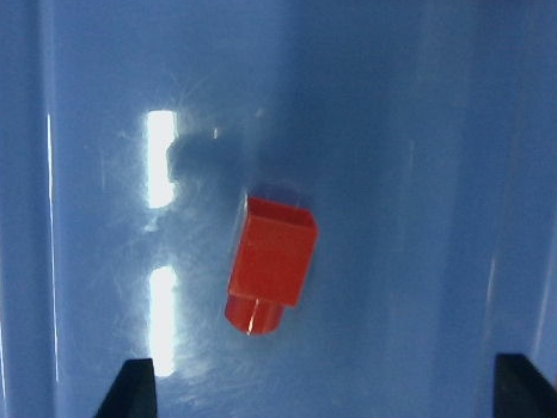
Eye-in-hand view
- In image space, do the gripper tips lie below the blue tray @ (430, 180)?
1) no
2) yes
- 2
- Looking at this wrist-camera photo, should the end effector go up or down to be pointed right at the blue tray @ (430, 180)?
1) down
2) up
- 2
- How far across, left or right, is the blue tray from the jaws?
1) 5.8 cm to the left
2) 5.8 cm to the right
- 2
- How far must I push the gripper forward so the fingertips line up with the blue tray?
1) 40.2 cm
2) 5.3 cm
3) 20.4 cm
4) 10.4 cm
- 4
